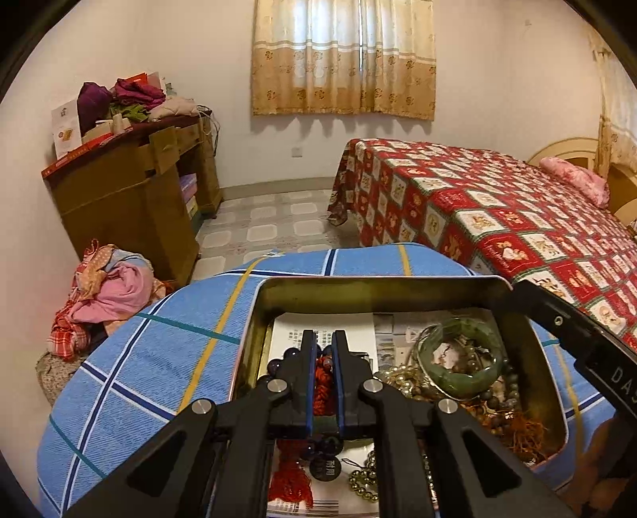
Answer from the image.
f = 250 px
closer one? the point at (352, 443) / the point at (267, 109)
the point at (352, 443)

Camera-to-point at (224, 428) range, in inches?
2.4 in

Give the depth of the point at (174, 325) relative to the camera. Use inches.
7.3 in

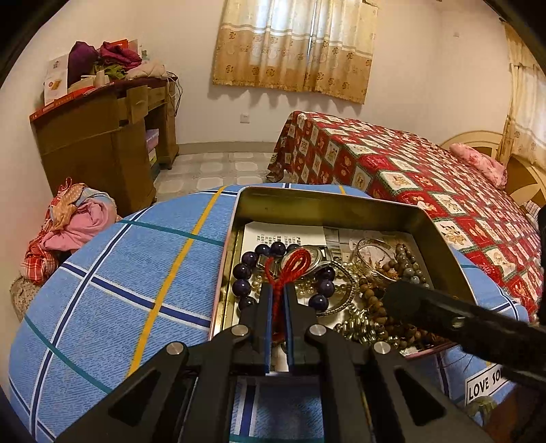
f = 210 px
closer one? the point at (396, 295) / the point at (393, 223)
the point at (396, 295)

Camera-to-point at (124, 294) range, in inches?
5.1 in

Give the depth of the point at (442, 269) relative to the camera. Use inches.
6.1 in

